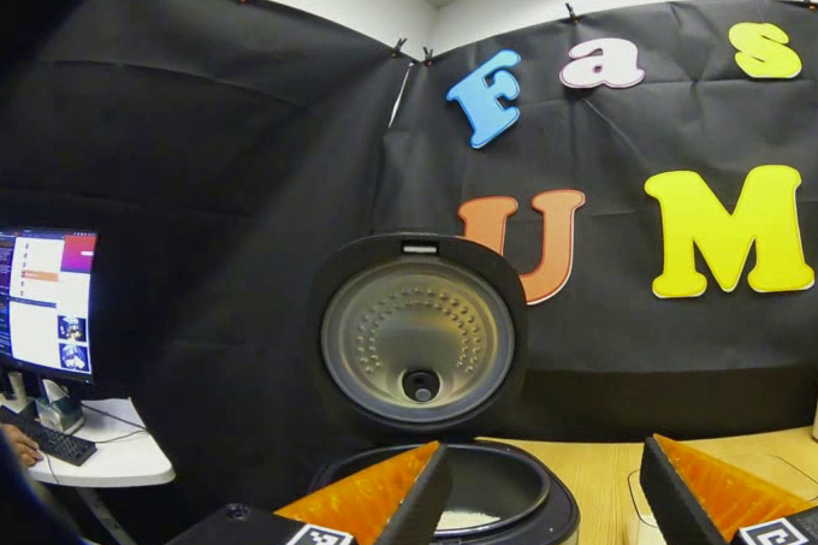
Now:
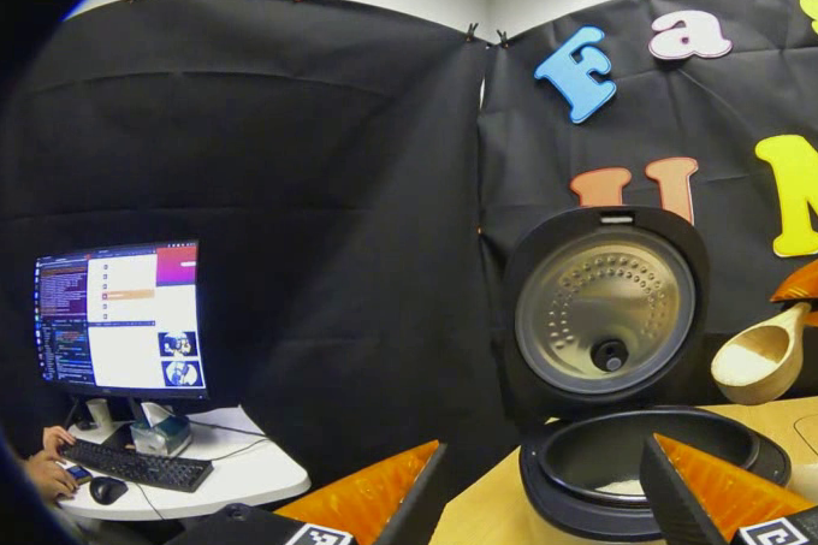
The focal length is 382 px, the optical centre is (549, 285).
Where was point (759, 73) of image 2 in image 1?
[666, 106]
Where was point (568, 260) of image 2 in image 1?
[373, 286]
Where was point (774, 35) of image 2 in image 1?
[691, 66]
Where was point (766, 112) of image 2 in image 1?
[664, 146]
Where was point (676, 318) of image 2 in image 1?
[494, 354]
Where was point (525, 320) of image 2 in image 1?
[331, 342]
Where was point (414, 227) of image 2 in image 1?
[302, 240]
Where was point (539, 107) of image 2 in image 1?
[444, 129]
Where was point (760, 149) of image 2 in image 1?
[650, 185]
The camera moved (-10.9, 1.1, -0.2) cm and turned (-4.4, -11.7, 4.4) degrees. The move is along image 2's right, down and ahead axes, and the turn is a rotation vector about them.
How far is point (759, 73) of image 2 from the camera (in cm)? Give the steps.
In image 1: (666, 106)
Lens distortion: too large to triangulate
Depth ≈ 63.6 cm
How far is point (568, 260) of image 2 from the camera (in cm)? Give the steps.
In image 1: (373, 286)
Lens distortion: too large to triangulate
Depth ≈ 34.5 cm
